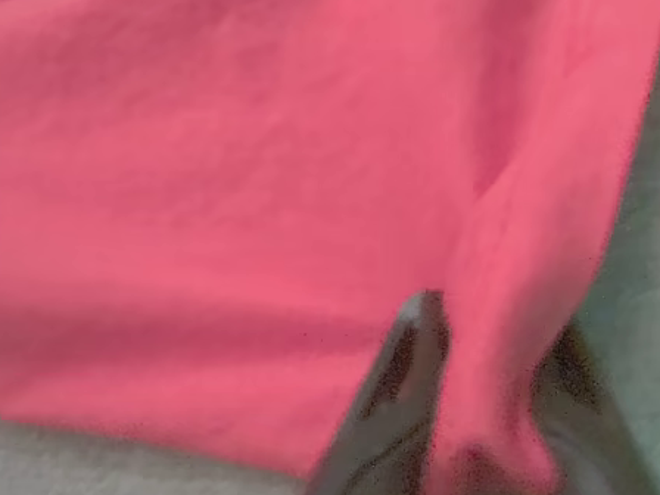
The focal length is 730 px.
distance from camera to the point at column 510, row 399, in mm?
Around 79mm.
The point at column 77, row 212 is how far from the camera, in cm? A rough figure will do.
Maybe 13cm.
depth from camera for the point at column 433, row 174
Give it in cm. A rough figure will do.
Depth: 11cm.
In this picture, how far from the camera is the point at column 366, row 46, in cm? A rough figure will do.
I'd estimate 12cm.
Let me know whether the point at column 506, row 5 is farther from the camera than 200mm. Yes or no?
No
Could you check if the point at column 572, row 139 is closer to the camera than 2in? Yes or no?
No
